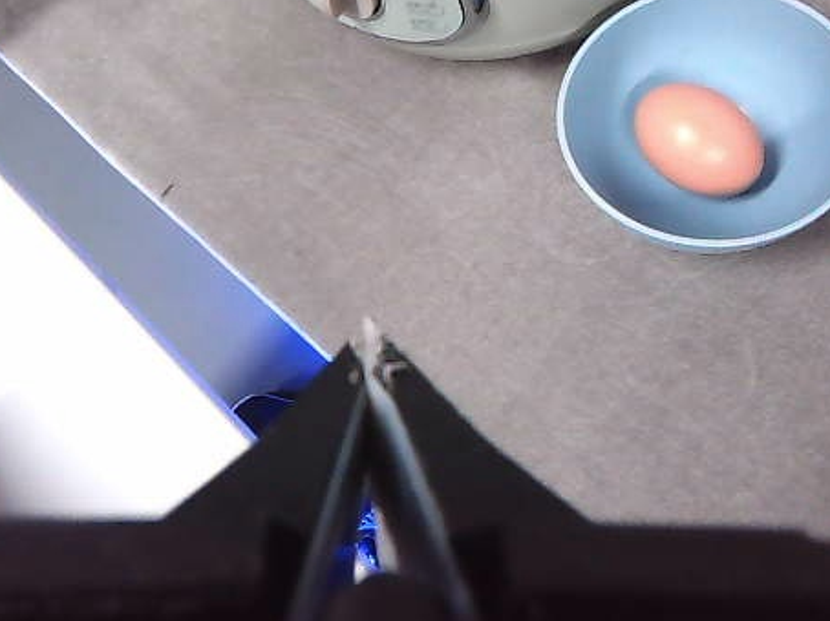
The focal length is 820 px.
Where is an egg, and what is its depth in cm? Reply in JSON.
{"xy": [695, 136], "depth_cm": 35.5}
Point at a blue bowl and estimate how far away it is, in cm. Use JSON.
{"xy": [744, 41], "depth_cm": 36.9}
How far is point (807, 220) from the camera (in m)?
0.309
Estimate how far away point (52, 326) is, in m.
0.456
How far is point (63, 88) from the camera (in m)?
0.508
